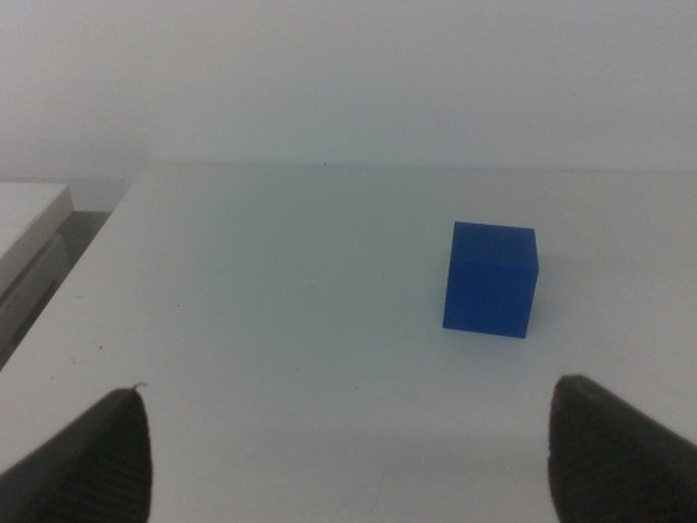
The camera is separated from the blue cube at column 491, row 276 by 38.5 centimetres.
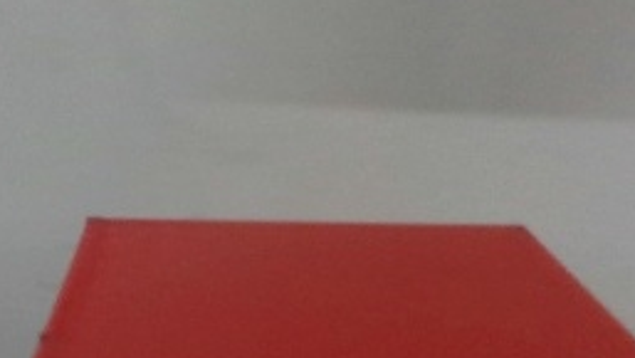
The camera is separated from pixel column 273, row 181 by 19.1 centimetres.
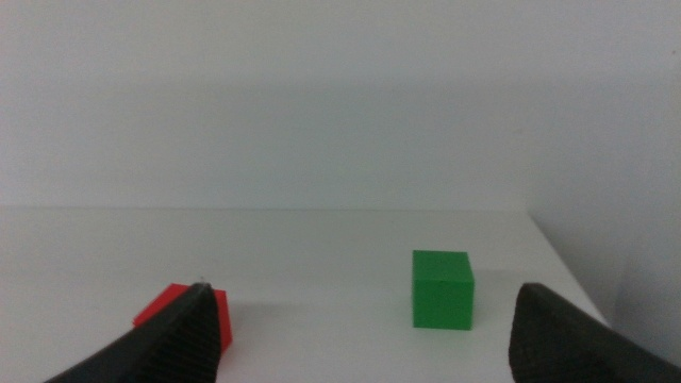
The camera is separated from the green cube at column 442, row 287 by 40.5 centimetres.
